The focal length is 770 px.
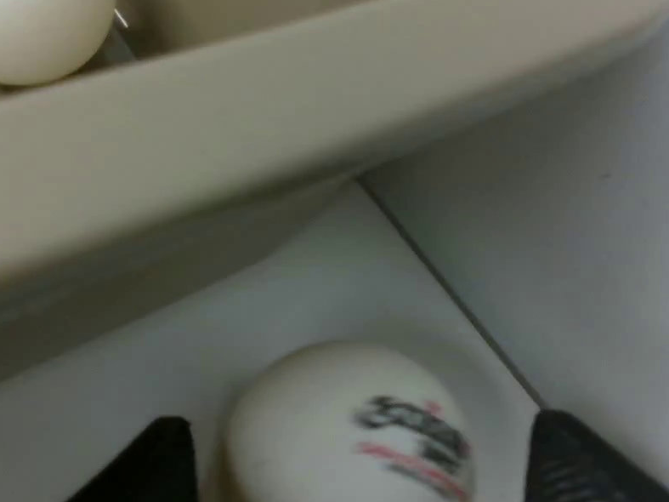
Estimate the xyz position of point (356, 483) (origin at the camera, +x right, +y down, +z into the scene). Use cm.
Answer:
(0.3, 3.1, 10.3)

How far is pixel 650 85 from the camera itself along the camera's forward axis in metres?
0.124

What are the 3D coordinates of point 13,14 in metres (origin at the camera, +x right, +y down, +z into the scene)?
(-0.059, -0.043, 0.143)

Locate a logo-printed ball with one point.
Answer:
(347, 453)

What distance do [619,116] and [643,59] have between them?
0.035 ft

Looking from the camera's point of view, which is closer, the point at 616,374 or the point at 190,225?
the point at 190,225

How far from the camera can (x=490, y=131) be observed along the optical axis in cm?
15.4

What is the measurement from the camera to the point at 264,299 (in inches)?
6.35

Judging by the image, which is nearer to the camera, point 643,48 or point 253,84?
point 253,84

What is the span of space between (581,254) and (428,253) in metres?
0.042

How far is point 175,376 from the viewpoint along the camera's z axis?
146 mm

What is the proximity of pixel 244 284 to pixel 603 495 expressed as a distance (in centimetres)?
9.0

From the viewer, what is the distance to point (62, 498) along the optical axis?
5.07 inches

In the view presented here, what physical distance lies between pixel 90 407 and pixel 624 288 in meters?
0.100

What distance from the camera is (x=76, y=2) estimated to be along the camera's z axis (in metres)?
0.147

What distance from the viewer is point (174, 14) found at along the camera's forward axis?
0.171m

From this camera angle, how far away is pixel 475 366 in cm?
16.6

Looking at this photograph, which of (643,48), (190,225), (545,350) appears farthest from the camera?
(545,350)
